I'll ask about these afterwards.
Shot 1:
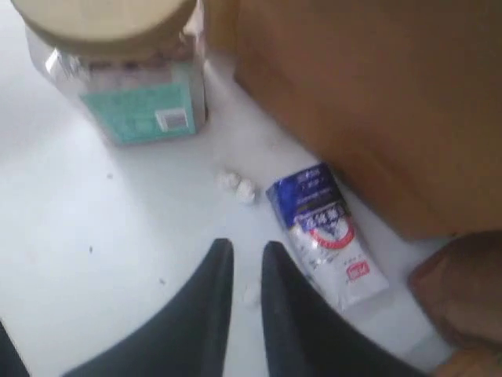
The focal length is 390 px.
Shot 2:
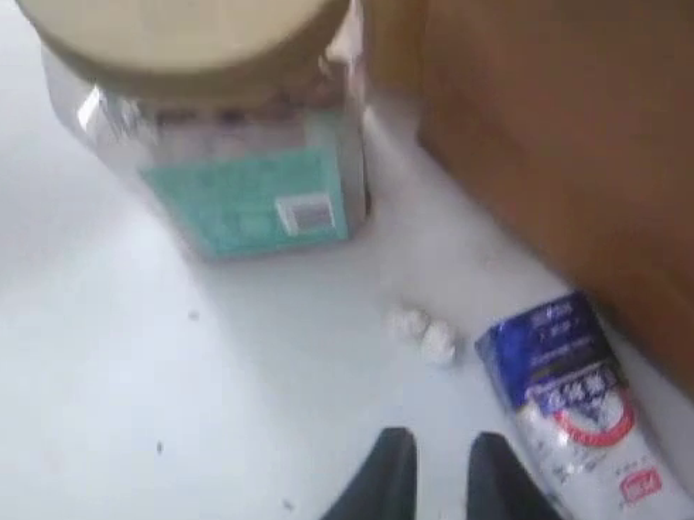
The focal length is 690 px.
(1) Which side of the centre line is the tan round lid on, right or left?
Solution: Left
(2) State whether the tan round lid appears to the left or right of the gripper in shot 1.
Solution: Left
